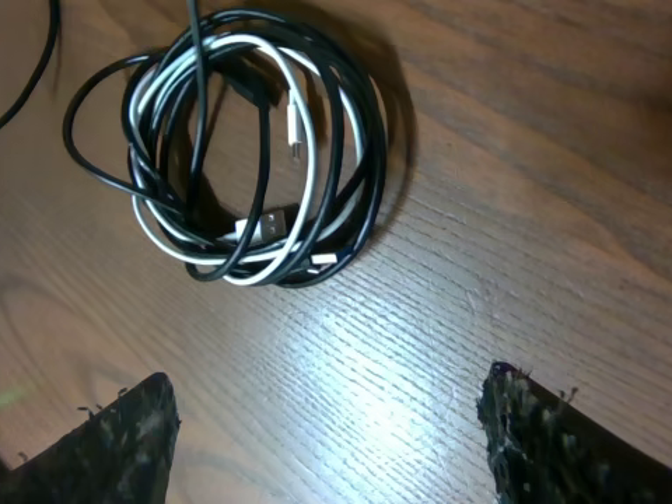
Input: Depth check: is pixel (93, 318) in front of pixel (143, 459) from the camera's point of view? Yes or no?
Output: no
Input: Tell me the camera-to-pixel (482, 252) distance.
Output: It's 0.180 meters away.
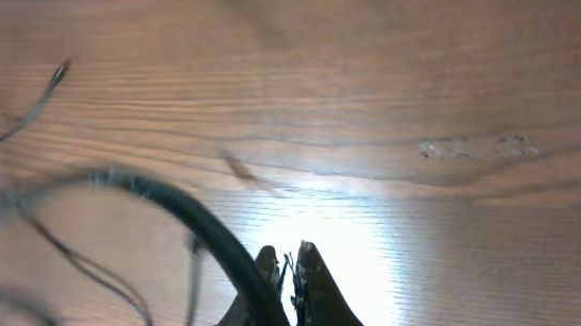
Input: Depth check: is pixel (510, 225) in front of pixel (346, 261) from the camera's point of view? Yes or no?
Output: yes
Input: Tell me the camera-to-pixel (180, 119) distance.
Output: It's 0.330 meters away.
